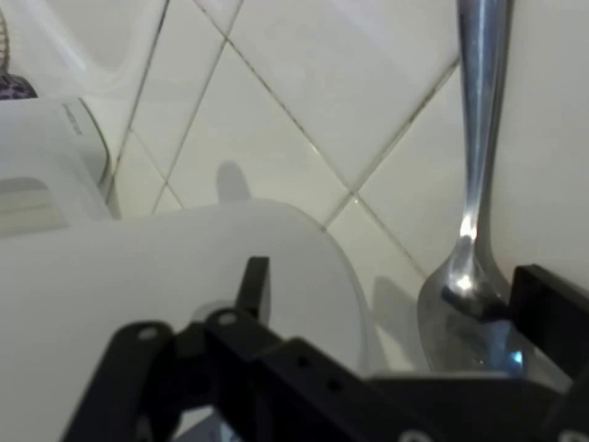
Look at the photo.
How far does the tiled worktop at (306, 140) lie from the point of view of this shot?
Depth: 8.3 in.

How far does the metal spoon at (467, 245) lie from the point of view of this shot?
Depth: 6.5 in.

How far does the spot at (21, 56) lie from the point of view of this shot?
Depth: 17.8 in.

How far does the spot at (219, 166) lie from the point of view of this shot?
Depth: 10.3 in.

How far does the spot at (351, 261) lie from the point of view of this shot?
Depth: 8.1 in.

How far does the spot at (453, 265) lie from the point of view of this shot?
Depth: 6.7 in.

